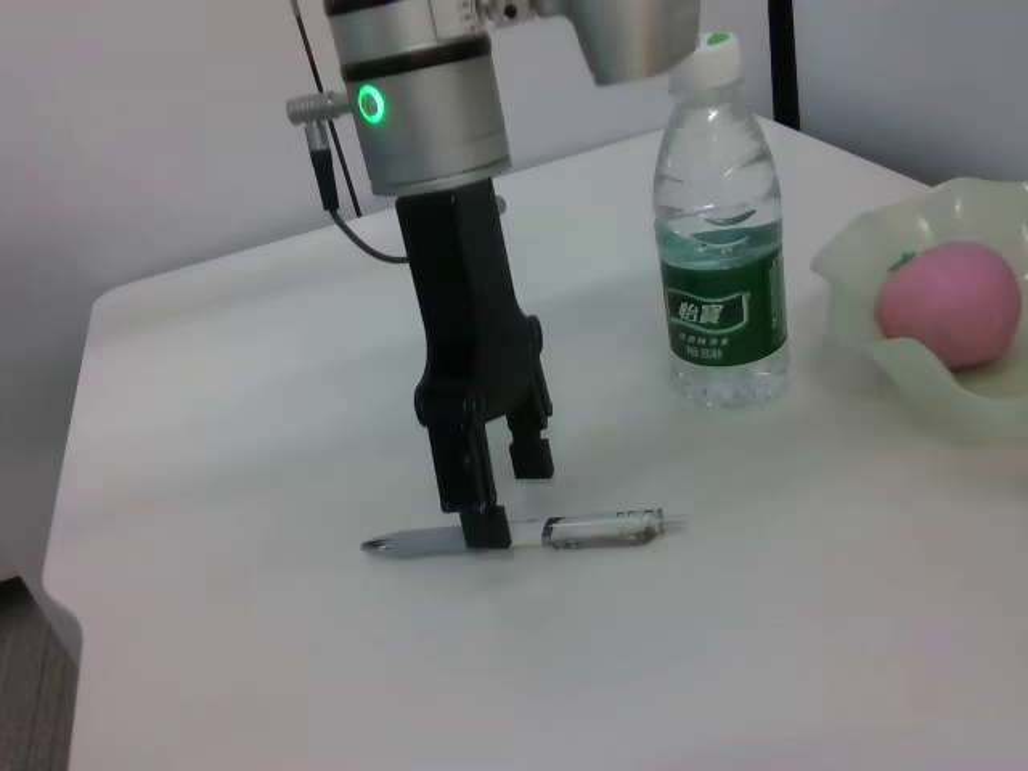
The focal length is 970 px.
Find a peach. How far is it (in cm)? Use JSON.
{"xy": [948, 304], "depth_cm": 45.6}
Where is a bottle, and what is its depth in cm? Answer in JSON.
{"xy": [722, 241], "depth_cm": 44.3}
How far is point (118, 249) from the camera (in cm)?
80.7
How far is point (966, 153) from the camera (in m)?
0.700
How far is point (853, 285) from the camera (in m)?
0.496
